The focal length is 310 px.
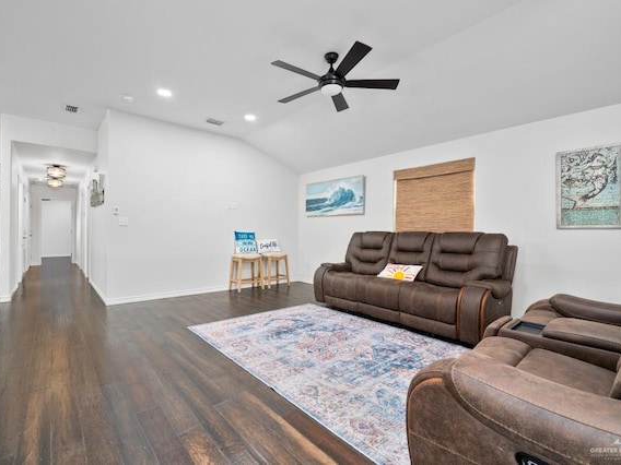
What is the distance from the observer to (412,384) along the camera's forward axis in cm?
107

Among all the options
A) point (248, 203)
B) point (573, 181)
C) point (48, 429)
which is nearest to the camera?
point (48, 429)

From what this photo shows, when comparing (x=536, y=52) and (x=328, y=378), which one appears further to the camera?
(x=536, y=52)

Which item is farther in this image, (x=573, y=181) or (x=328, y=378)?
(x=573, y=181)

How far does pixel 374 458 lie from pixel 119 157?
4.70 m

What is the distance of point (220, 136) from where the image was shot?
5.46 meters

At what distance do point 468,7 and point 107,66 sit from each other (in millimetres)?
3425

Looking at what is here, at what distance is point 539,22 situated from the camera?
2.53m

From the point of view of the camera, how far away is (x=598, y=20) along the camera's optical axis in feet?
7.90

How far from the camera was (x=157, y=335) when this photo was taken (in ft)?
10.1

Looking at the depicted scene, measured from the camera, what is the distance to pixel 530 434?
816mm

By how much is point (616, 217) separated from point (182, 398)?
4.07m

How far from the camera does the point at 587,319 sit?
81.8 inches

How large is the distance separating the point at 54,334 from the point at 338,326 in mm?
2912

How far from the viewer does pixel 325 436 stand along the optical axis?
5.34 ft

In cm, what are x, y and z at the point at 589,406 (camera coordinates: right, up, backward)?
(71, -45, -81)

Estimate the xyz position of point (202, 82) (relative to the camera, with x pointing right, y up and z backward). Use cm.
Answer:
(-126, 175, -358)

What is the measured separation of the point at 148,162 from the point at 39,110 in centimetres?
159

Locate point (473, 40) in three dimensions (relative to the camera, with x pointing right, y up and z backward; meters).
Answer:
(1.46, 1.71, -2.81)

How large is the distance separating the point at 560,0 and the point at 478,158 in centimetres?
186

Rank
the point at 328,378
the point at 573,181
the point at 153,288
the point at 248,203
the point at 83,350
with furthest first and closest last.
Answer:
1. the point at 248,203
2. the point at 153,288
3. the point at 573,181
4. the point at 83,350
5. the point at 328,378

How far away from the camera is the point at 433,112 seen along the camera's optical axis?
3.87 m

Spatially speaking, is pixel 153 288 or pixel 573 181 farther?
pixel 153 288
